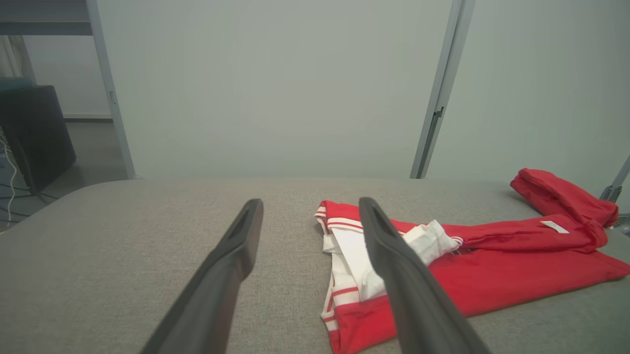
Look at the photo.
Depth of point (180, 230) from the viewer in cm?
Approximately 33.2 centimeters

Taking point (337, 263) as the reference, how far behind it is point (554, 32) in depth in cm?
Approximately 47.3 centimeters

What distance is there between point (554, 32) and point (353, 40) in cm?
Approximately 69.4 centimeters

